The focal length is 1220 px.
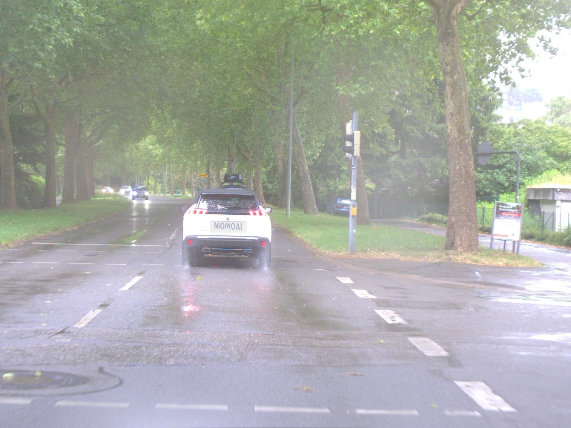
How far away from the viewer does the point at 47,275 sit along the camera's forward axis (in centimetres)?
2051

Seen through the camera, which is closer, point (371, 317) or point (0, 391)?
point (0, 391)

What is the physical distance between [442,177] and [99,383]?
2431 inches

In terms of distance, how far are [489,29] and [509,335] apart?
72.9 feet

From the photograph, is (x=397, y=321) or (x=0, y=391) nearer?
(x=0, y=391)

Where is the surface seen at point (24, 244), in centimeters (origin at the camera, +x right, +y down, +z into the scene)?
(-648, 75, 3025)

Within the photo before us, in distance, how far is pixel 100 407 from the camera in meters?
8.58

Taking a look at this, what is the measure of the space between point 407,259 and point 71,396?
19237 mm

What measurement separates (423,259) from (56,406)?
63.9ft

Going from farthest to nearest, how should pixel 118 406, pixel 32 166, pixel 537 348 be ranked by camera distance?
pixel 32 166, pixel 537 348, pixel 118 406

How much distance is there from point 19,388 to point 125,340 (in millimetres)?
3023

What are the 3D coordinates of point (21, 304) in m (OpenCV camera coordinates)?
(-3.43, 1.17, 15.85)

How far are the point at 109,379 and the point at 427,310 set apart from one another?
7.75 metres

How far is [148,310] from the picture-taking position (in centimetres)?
1519

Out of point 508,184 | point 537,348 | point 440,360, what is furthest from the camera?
point 508,184

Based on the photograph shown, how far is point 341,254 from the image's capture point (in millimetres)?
28631

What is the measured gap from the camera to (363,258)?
92.6 ft

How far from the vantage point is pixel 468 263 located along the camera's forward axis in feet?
87.4

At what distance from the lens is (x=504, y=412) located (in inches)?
357

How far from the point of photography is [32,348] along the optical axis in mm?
11484

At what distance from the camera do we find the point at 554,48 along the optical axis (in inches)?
1301

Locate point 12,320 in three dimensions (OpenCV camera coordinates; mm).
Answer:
(-3079, 1199, 13759)

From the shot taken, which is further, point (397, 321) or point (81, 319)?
point (397, 321)
